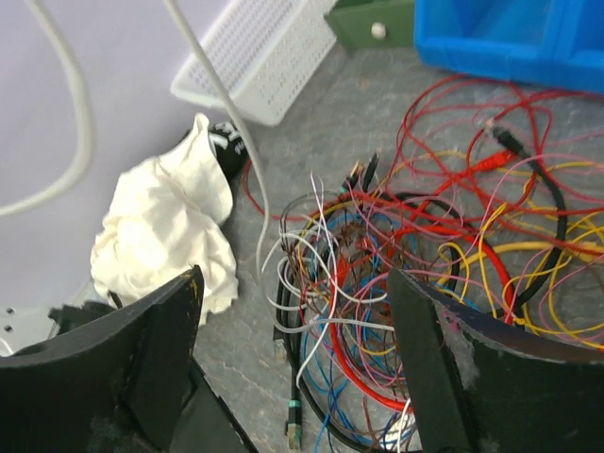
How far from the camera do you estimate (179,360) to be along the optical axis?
117 mm

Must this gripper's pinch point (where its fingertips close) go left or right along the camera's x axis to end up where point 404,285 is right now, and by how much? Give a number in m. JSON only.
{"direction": "right", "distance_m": 0.037}

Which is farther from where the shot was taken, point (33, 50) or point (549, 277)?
point (33, 50)

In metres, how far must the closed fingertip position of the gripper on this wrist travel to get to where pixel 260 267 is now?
0.334

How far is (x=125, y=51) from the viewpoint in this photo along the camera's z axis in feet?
2.051

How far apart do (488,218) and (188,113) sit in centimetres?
59.9

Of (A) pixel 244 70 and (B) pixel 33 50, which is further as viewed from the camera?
(A) pixel 244 70

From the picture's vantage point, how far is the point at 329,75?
1.892ft

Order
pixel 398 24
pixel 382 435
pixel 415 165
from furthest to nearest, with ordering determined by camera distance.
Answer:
pixel 398 24 → pixel 415 165 → pixel 382 435

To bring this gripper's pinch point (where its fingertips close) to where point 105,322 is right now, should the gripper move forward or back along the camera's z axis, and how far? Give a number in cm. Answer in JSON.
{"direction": "back", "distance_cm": 5.6}

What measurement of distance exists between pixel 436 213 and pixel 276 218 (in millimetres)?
217

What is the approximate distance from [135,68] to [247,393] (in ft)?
1.870

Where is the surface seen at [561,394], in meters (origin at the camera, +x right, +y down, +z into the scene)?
(0.037, 0.024, 0.051)

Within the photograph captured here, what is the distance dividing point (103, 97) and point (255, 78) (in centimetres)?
30.8

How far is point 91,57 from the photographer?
1.961ft

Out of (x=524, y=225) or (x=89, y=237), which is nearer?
(x=524, y=225)

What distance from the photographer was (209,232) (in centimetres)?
50.5

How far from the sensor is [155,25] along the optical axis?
0.637 meters

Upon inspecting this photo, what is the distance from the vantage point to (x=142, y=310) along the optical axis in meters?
0.100

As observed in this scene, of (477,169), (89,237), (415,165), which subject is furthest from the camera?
(89,237)

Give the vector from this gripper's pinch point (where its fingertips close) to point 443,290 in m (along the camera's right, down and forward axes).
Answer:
(0.125, 0.033, 0.167)

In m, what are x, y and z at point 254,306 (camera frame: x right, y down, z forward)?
(-0.056, 0.097, 0.455)

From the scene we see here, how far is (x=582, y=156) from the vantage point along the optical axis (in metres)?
0.315

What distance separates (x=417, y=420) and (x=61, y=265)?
0.761 metres

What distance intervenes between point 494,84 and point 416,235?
0.194 m

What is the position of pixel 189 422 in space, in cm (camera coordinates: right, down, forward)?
(-13.0, 22.9, 42.9)

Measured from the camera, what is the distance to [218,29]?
688 mm
